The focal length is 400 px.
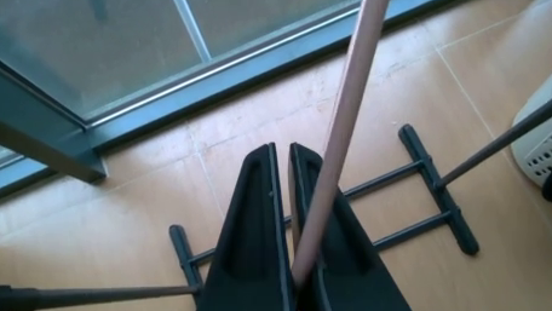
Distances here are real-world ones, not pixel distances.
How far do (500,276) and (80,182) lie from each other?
123.1 cm

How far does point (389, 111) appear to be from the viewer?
1207mm

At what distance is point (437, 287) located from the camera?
1042 mm

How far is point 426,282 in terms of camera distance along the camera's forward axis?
1.048 meters

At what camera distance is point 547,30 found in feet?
4.131

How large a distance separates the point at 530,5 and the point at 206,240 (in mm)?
1231

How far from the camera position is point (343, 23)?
49.24 inches

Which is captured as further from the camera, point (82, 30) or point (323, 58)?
point (323, 58)

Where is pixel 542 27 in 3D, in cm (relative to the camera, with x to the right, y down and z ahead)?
(81.1, -39.0, 126.3)

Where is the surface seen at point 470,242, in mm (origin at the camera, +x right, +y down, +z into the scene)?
(505, 228, 1046)

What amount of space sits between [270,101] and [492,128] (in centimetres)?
64.9

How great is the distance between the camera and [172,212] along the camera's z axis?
1159 millimetres

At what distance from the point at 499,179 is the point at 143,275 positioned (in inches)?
40.76

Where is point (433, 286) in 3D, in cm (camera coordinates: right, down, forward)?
(41.4, 34.4, 104.4)

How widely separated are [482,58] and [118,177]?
117.4 cm

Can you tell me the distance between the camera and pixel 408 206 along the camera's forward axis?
1.117 metres

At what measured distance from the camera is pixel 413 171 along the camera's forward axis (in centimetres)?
114.3

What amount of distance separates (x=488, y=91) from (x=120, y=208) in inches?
45.52

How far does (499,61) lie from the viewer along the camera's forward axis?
123.9 cm
